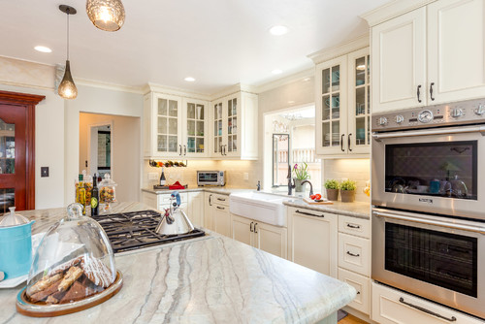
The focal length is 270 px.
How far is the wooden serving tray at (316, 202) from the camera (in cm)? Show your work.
Opposite edges: (303, 200), (333, 204)
Actual size ≈ 30.7 cm
Apparent size = √((333 − 303)² + (204 − 200)²) = 30 px
Distance = focal length × actual size ÷ apparent size = 270 × 30.7 ÷ 30 = 276.3 cm
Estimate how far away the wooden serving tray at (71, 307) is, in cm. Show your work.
Opposite edges: (16, 306), (122, 286)
Actual size ≈ 29.0 cm
Apparent size = √((122 − 16)² + (306 − 286)²) = 108 px
Distance = focal length × actual size ÷ apparent size = 270 × 29.0 ÷ 108 = 72.5 cm
